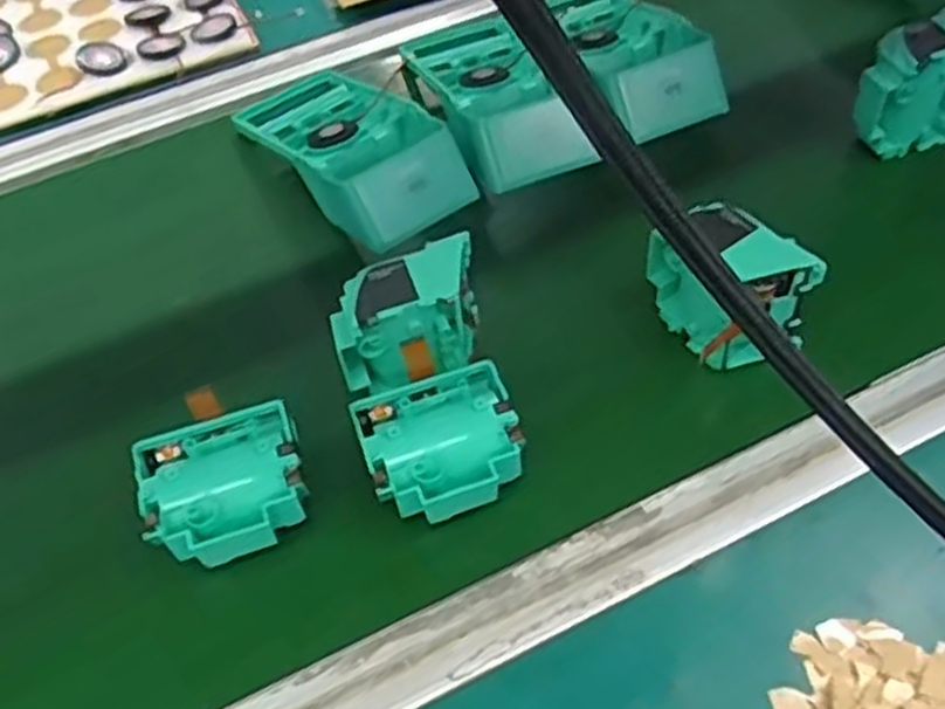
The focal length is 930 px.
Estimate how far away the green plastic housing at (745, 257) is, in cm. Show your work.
Opposite edges: (645, 274), (826, 274)
Actual size ≈ 9.4 cm
Apparent size = 826 - 645 = 181 px
Depth = focal length * actual size / apparent size = 930 * 9.4 / 181 = 48.3 cm
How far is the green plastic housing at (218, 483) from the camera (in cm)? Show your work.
Opposite edges: (138, 513), (301, 464)
Actual size ≈ 8.1 cm
Apparent size = sqrt((301 - 138)^2 + (513 - 464)^2) = 170 px
Depth = focal length * actual size / apparent size = 930 * 8.1 / 170 = 44.3 cm
